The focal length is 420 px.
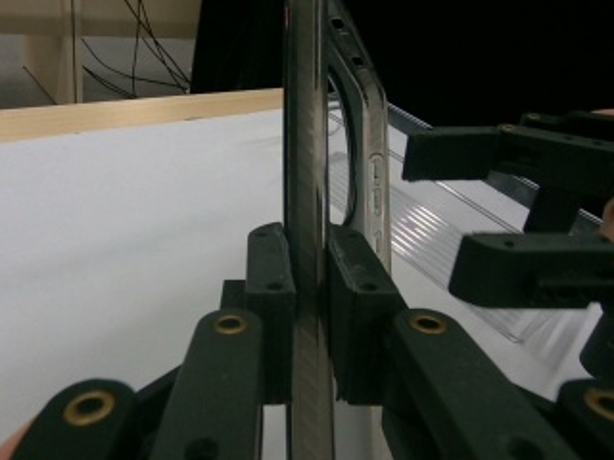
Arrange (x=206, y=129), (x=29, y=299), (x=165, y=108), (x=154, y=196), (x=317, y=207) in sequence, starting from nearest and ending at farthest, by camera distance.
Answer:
(x=317, y=207)
(x=29, y=299)
(x=154, y=196)
(x=206, y=129)
(x=165, y=108)

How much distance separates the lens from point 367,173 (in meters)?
0.153

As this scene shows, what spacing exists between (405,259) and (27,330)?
27.3cm

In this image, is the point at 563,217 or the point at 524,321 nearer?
the point at 563,217

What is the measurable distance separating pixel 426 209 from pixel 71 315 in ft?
1.026

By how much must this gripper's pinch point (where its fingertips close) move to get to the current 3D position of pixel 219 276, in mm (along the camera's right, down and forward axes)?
(-58, 24, 165)

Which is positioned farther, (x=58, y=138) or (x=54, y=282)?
(x=58, y=138)

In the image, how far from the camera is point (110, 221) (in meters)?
0.286

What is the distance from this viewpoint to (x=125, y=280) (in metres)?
0.251

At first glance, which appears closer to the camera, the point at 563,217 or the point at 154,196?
the point at 563,217

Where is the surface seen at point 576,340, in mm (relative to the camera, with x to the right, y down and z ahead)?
(210, 86, 344)

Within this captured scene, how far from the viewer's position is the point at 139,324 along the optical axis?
0.230 metres

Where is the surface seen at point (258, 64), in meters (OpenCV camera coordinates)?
(-0.171, -0.575, 1.431)

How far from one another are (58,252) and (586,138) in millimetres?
287

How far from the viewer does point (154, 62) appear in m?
1.848

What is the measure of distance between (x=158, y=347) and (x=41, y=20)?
1585 millimetres

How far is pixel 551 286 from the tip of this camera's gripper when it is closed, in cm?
6.8

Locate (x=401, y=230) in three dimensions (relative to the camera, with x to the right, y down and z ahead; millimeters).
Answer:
(83, 1, 379)

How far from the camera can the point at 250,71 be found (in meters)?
1.461

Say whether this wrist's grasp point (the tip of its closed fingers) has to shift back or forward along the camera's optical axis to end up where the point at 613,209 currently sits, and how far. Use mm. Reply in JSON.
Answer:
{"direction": "forward", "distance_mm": 67}

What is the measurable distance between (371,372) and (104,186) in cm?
30.1

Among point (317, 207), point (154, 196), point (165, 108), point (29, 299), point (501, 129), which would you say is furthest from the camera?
point (165, 108)

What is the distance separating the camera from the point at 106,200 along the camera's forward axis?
30.1cm

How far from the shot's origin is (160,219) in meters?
0.304

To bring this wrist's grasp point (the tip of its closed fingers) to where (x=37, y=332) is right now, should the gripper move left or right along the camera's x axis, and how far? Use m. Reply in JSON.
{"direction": "left", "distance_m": 0.140}

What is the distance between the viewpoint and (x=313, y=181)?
87mm

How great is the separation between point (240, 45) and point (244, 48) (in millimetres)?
22
